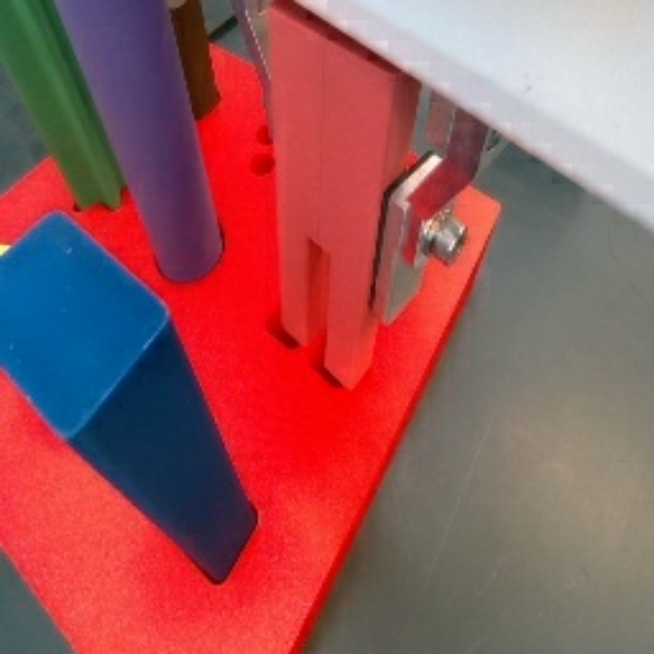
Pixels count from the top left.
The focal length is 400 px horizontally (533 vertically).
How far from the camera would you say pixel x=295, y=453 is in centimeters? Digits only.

15.9

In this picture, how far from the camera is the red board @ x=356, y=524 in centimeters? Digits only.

16.1

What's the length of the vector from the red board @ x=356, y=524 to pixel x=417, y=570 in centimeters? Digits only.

4.8

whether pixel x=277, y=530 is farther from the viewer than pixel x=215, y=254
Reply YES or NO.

NO

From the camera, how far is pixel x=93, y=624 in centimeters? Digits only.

13.4

